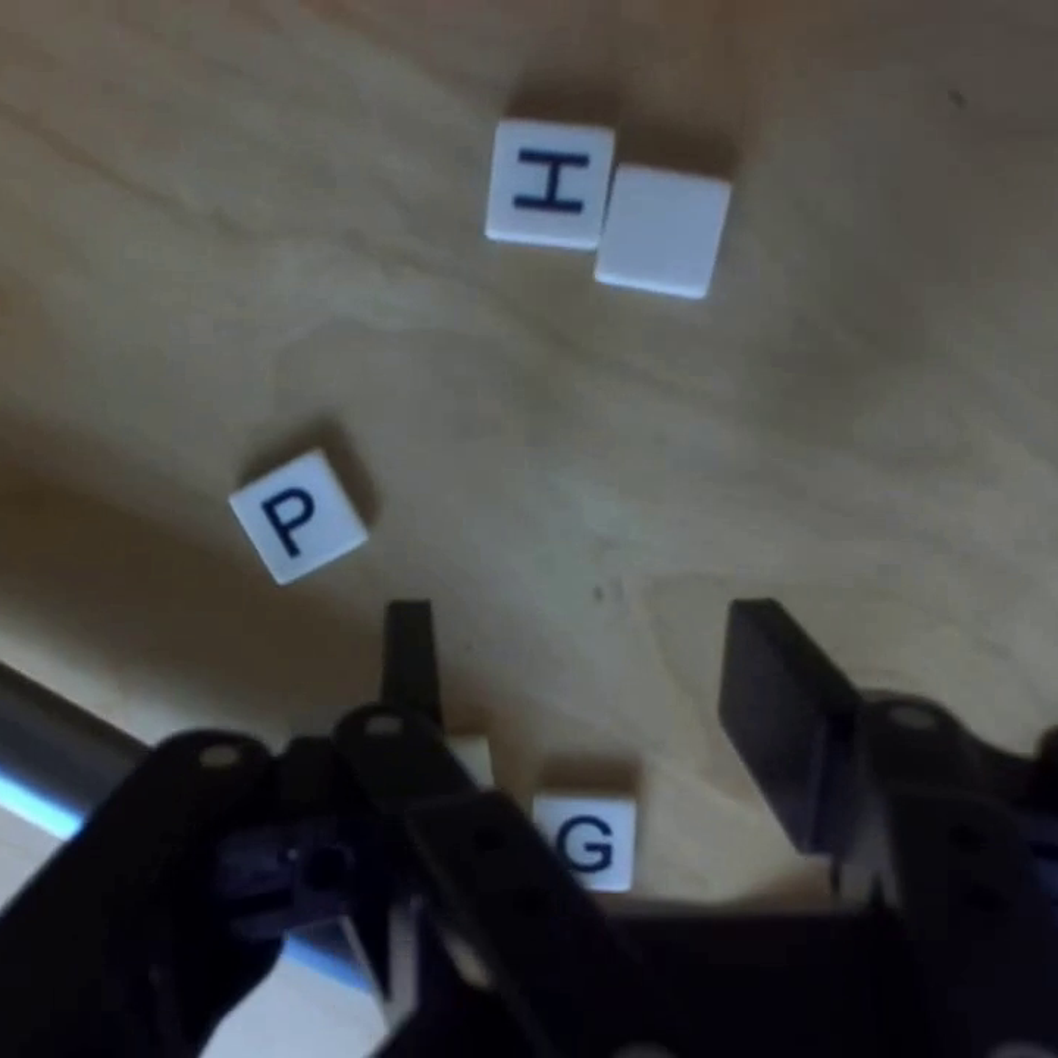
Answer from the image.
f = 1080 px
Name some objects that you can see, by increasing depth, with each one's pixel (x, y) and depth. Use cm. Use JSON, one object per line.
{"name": "blank white tile", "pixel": [548, 182], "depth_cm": 17.3}
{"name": "blank white tile", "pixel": [663, 231], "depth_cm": 17.4}
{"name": "blank white tile", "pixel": [297, 516], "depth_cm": 19.0}

